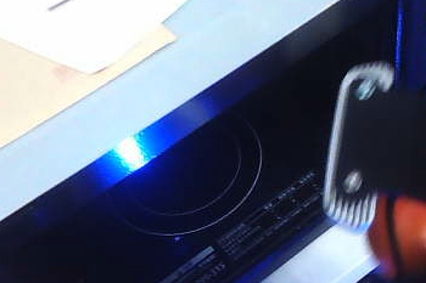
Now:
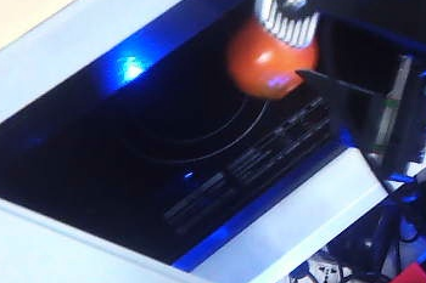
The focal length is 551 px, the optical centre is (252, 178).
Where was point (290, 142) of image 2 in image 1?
[279, 218]
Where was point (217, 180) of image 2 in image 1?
[207, 254]
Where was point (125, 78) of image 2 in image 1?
[128, 170]
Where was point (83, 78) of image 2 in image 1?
[89, 172]
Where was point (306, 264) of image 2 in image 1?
out of view
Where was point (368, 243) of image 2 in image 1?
out of view
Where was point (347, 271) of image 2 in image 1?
out of view
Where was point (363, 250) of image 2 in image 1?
out of view
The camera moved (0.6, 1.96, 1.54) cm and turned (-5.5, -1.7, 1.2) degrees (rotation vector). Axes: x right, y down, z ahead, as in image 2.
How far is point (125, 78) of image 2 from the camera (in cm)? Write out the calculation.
Match in image 1: (128, 170)
Lens distortion: small
With the camera's turn undone = (128, 170) rotated by (5.5, 1.7, -1.2) degrees = (144, 120)
Disparity in y = 120 − 78 = 42 px
Pixels from centre = 120 − 178 = -58 px
Depth = (focal length × move down − pixels from centre × move ahead) / disparity = (551 × 1.96 − (-58) × 1.54) / 42 = (1079.96 − (-89.32)) / 42 = 1169.28 / 42 = 27.8 cm
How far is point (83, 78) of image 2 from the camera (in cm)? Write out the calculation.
Match in image 1: (89, 172)
Lens distortion: small
With the camera's turn undone = (89, 172) rotated by (5.5, 1.7, -1.2) degrees = (105, 122)
Disparity in y = 122 − 78 = 44 px
Pixels from centre = 122 − 178 = -56 px
Depth = (focal length × move down − pixels from centre × move ahead) / disparity = (551 × 1.96 − (-56) × 1.54) / 44 = (1079.96 − (-86.24)) / 44 = 1166.2 / 44 = 26.5 cm
